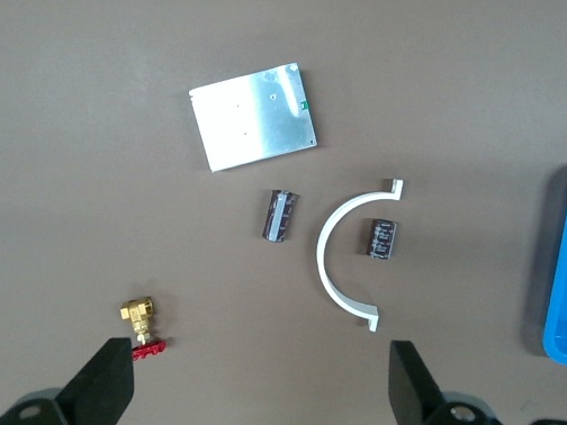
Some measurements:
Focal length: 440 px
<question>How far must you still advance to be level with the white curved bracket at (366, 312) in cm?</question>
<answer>39.0</answer>
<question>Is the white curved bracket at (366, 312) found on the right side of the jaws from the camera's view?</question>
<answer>yep</answer>
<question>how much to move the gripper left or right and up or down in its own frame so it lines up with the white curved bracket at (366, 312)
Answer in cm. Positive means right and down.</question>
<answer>(11.0, 11.8)</answer>
